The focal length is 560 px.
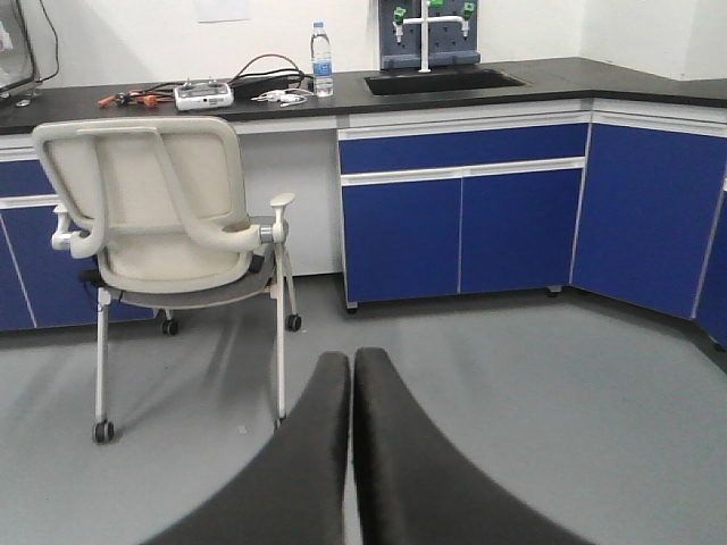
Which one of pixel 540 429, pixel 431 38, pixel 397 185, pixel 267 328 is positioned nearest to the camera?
pixel 540 429

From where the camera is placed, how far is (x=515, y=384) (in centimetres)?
161.4

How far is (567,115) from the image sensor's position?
5.652ft

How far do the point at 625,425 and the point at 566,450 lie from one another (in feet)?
0.63

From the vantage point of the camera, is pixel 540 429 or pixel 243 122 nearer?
pixel 540 429

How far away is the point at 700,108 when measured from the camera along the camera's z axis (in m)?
1.52

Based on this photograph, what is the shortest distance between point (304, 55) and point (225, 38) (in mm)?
314

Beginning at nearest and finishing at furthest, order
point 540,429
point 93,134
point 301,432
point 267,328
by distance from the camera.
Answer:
point 301,432, point 93,134, point 540,429, point 267,328

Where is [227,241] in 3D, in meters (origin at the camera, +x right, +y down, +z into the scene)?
(-0.276, -0.012, 1.279)

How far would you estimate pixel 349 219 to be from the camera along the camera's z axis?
1822 millimetres

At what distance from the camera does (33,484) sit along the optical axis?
1385 millimetres

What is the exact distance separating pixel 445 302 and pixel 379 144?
0.66 m

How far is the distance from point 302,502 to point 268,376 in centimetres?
170.8

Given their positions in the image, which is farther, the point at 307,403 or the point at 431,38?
the point at 431,38

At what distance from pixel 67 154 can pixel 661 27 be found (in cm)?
175.0

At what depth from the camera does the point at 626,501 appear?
1.24 meters

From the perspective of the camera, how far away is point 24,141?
1.63 metres

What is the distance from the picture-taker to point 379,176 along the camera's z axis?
1.77 m

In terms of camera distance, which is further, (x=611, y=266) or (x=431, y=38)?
(x=431, y=38)

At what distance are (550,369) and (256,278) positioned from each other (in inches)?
35.80

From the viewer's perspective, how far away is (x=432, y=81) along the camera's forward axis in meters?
1.97

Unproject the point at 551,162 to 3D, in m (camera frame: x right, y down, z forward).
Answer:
(0.641, -0.265, 1.783)

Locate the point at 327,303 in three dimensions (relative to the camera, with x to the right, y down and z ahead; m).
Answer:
(-0.079, 0.214, 2.099)
